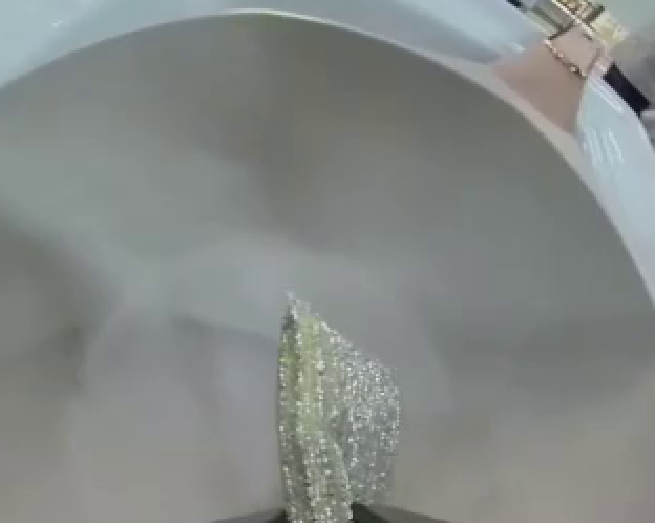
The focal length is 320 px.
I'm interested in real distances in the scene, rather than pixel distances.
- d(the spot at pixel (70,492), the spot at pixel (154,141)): 0.167 meters
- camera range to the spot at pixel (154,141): 0.139 meters
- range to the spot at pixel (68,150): 0.117 meters
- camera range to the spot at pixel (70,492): 0.093 meters
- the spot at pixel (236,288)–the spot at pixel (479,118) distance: 0.137 meters
